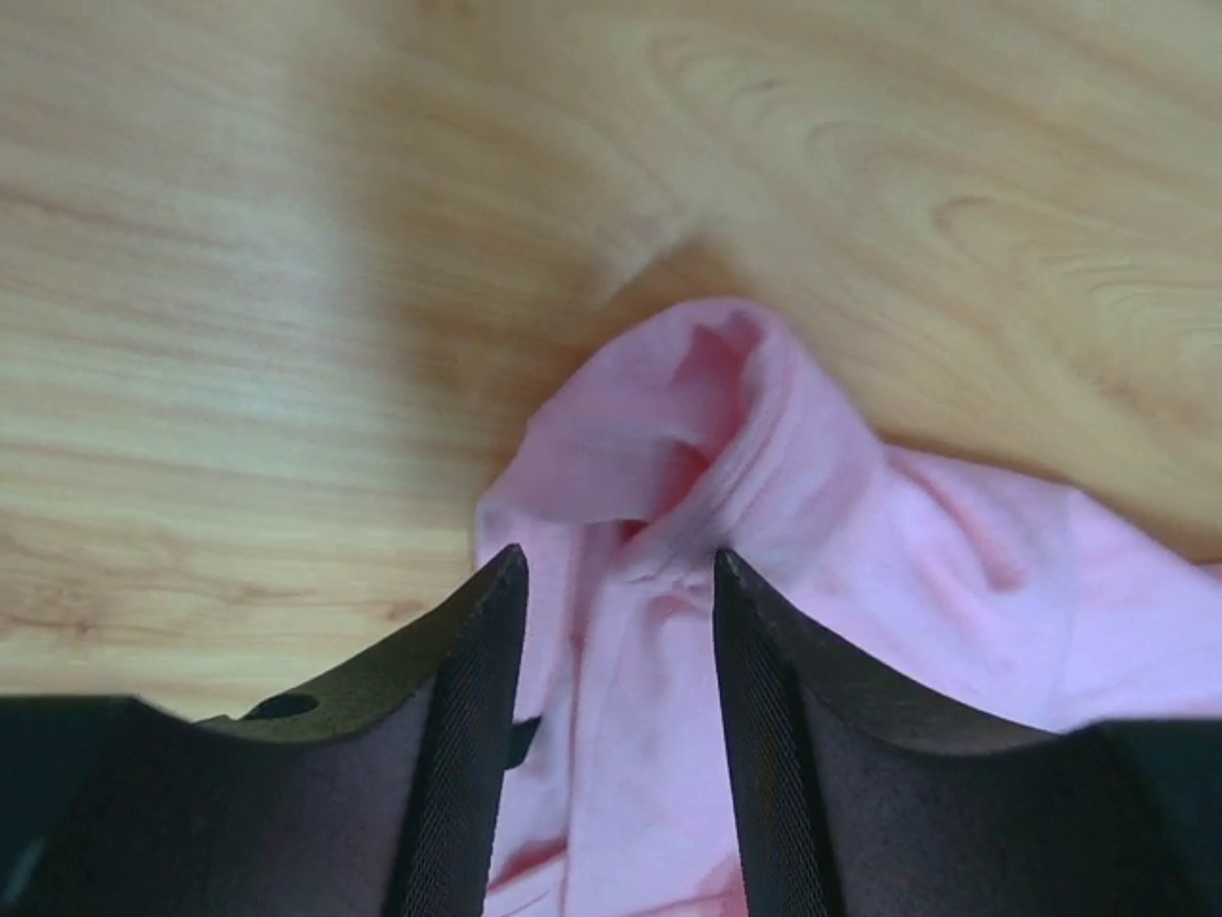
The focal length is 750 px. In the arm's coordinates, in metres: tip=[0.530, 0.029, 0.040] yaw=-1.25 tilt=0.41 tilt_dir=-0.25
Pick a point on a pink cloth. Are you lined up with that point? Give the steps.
Pink cloth: pixel (701, 438)
Spot straight below the gripper: (604, 527)
Offset right in the image ~ 0.017 m
Offset up in the image ~ 0.024 m
Image right, in the arm's axes = (cos(yaw), sin(yaw)) = (cos(-1.25), sin(-1.25)) = (0.315, -0.949)
Image up, in the arm's axes = (-sin(yaw), cos(yaw)) = (0.949, 0.315)
Move = offset right * image right + offset up * image up = 0.017 * (0.315, -0.949) + 0.024 * (0.949, 0.315) = (0.028, -0.009) m
Goal = tip + move = (0.530, 0.029) + (0.028, -0.009) = (0.558, 0.020) m
Length of the move = sqrt(0.028**2 + (-0.009)**2) = 0.029 m
Lined up (within 0.02 m)? 0.029 >= 0.02, so no
